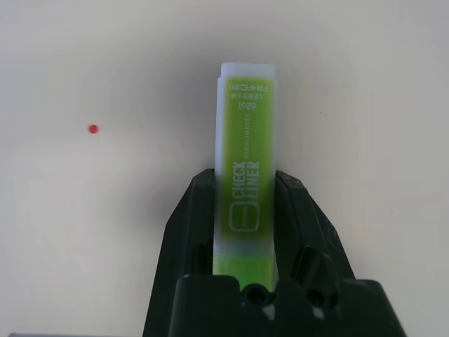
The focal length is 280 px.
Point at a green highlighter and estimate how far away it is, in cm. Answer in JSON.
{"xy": [245, 142], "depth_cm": 10.7}
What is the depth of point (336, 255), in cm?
7.7
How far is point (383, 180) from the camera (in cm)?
12.2
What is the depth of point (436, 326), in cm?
12.0
